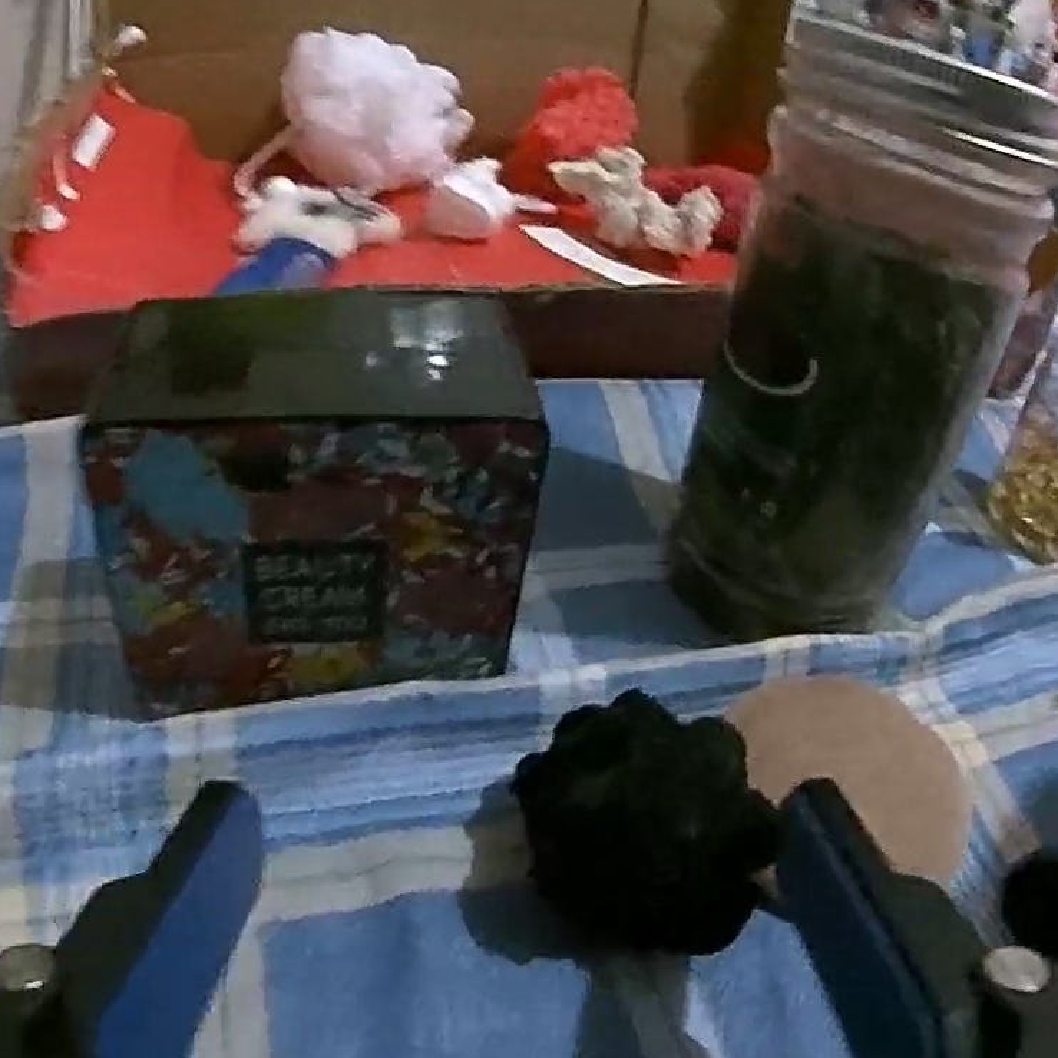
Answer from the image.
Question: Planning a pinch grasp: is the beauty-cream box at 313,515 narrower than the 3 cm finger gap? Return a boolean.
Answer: false

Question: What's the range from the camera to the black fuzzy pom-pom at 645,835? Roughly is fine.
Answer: approximately 12 cm

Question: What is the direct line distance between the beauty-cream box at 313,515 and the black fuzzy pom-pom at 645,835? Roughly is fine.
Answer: approximately 7 cm

